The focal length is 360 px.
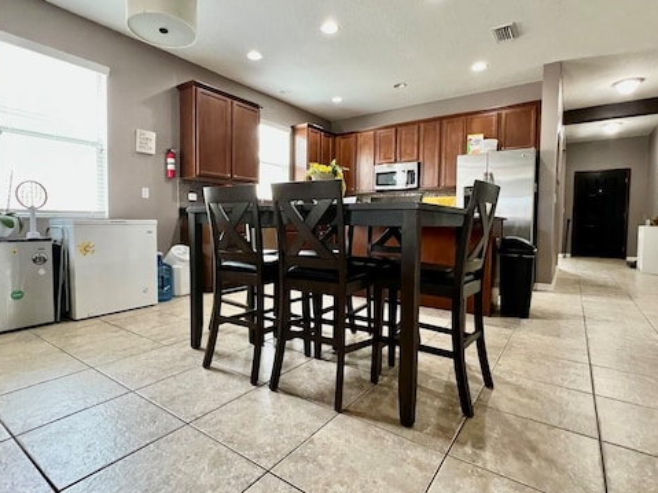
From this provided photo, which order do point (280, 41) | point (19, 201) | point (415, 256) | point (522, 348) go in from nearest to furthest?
point (415, 256)
point (522, 348)
point (19, 201)
point (280, 41)

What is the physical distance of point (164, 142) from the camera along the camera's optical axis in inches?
152

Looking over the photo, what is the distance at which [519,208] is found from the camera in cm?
441

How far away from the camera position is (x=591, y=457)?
131cm

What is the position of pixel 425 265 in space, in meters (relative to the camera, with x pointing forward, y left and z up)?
(1.92, -0.51, -0.10)

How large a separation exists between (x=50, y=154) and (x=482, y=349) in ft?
12.3

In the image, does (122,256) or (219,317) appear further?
(122,256)

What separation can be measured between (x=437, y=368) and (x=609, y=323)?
1968mm

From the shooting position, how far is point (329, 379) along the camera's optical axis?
1.89m

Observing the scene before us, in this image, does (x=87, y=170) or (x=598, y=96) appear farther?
(x=598, y=96)

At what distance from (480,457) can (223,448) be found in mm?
915

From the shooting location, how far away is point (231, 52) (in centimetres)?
386

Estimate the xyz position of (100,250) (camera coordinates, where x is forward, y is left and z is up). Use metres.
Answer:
(2.96, 1.96, -0.03)

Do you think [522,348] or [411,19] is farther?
[411,19]

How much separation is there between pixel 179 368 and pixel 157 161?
2.69 metres

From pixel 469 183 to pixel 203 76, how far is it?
3655mm

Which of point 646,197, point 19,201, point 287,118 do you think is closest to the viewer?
point 19,201

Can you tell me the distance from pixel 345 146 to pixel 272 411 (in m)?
5.39

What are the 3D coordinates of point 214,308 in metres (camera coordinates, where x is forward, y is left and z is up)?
(2.04, 0.67, -0.36)

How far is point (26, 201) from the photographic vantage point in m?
2.91

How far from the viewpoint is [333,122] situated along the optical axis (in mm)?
6664

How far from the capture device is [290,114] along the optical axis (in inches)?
225

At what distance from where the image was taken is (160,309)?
3.27m
